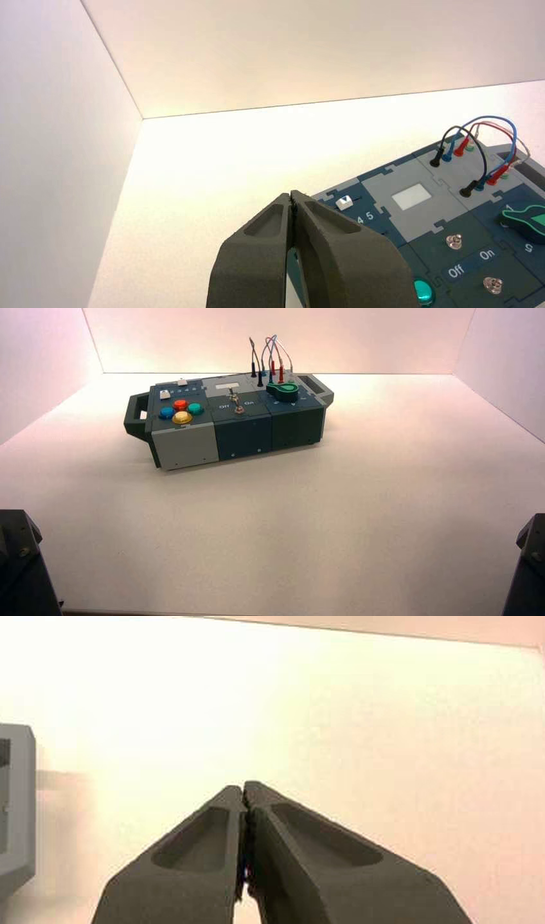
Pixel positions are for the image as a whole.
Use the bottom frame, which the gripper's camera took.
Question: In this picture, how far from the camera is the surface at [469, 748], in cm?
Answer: around 55.4 cm

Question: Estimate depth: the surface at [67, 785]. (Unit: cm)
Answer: around 49.5 cm

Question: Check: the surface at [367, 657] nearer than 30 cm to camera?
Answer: nope

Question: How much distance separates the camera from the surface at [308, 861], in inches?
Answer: around 3.7 in

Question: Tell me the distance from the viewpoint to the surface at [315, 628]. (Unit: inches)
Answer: around 24.9 in

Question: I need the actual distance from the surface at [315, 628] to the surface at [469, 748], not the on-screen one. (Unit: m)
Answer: around 0.209 m

